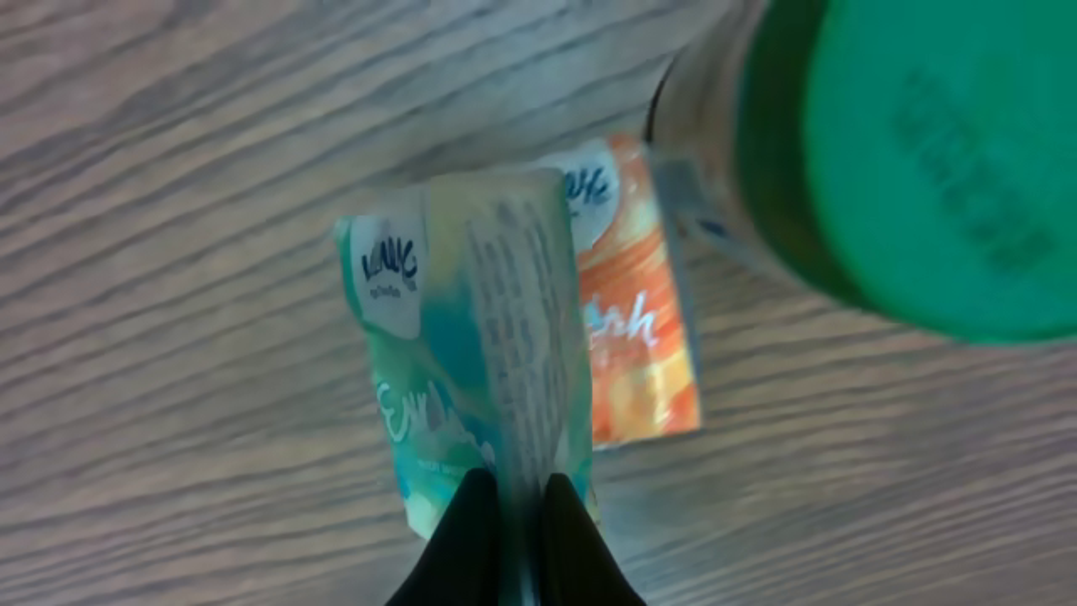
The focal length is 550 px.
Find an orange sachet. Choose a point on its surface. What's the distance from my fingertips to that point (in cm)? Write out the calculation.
Where the fingertips would meet: at (532, 501), depth ≈ 9.5 cm
Orange sachet: at (631, 344), depth ≈ 14.0 cm
Forward = object depth - fingertip depth = 14.0 - 9.5 = 4.5 cm
Right of the fingertips ≈ 2.5 cm
Down from the fingertips ≈ -2.4 cm
Straight-line distance = √(forward² + right² + down²) = √(4.5² + 2.5² + (-2.4)²) = 5.7 cm
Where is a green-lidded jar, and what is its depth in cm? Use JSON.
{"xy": [911, 152], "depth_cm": 6.5}
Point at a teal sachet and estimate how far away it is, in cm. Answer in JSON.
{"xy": [480, 337], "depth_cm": 8.4}
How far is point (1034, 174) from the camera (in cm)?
6.6
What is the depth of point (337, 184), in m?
0.15
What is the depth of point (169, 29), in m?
0.14
